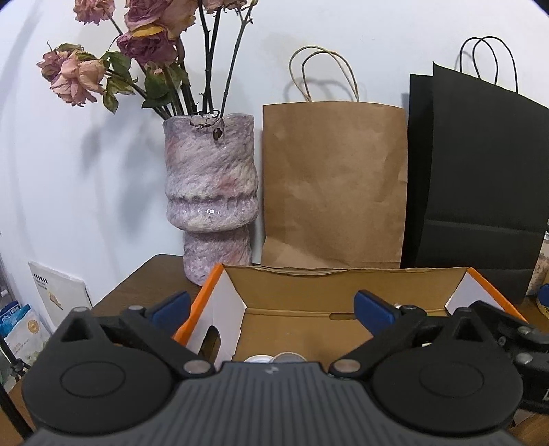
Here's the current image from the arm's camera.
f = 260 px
Straight-line distance, the spot at (205, 258) to the brown bench at (151, 278)?
Options: 12 cm | 8 cm
12 cm
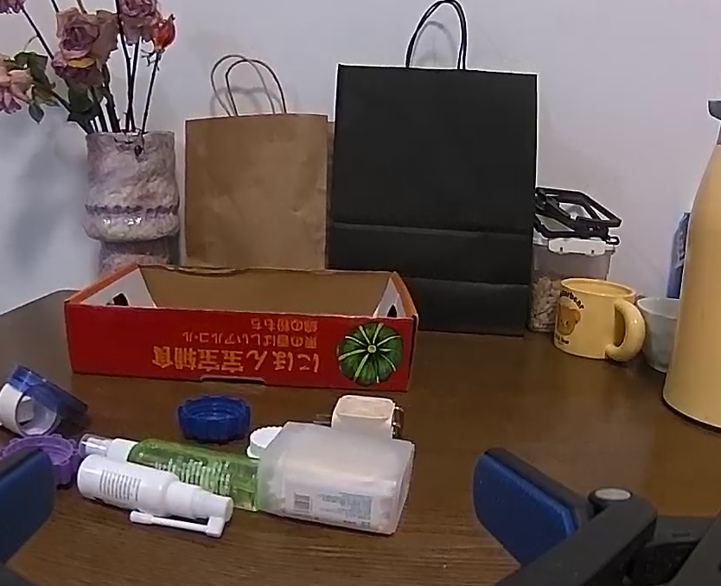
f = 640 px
Straight-line distance, the spot at (251, 315) to the spot at (143, 28)?
Options: 110 cm | 66 cm | 39 cm | 24 cm
39 cm
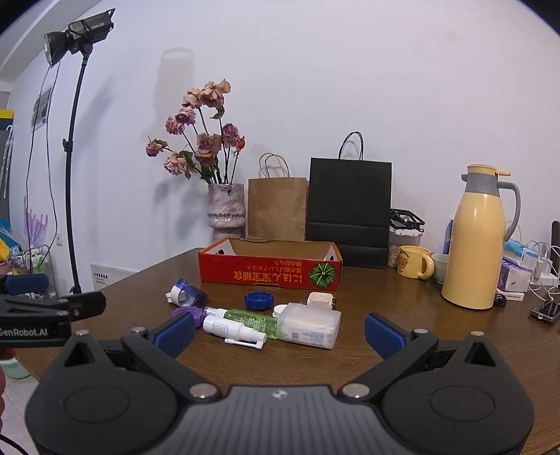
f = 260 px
Straight-line distance, the red box at (270, 271) to the green bottle at (250, 319)?
Options: 39 cm | 21 cm
21 cm
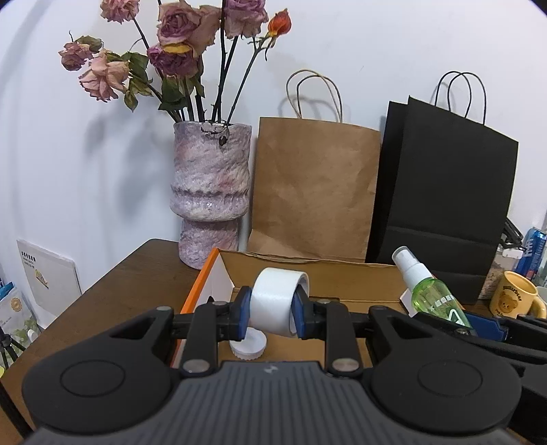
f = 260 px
Straight-line distance, the vase at (209, 192) to the tape at (279, 301)?
Options: 26 cm | 43 cm
26 cm
